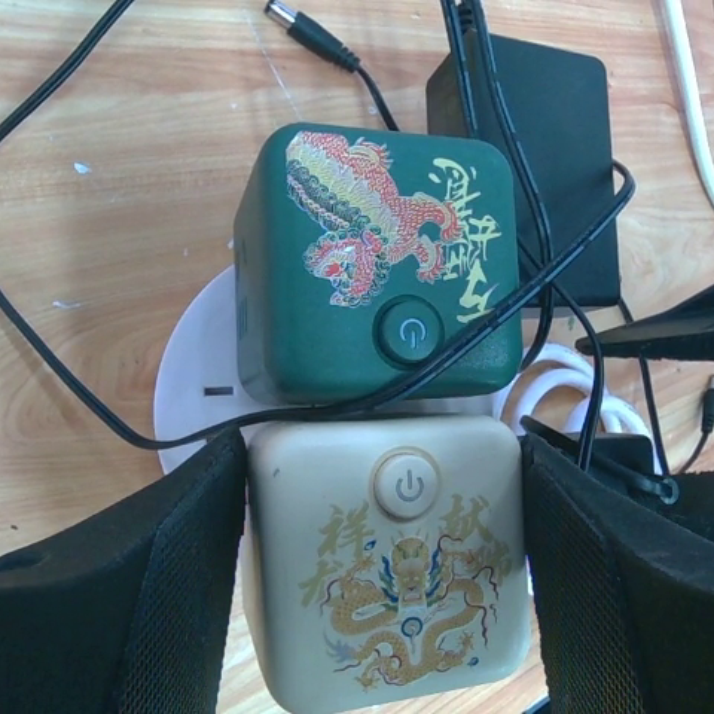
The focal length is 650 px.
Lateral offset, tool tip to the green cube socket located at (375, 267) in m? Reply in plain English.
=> 0.003m left or so.
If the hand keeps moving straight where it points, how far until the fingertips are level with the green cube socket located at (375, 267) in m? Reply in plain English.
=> The green cube socket located at (375, 267): 0.015m.
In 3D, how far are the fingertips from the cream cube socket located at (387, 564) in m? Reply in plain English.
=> It's 0.034m.
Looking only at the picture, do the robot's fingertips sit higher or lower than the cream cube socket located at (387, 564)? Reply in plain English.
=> The robot's fingertips are higher in the picture.
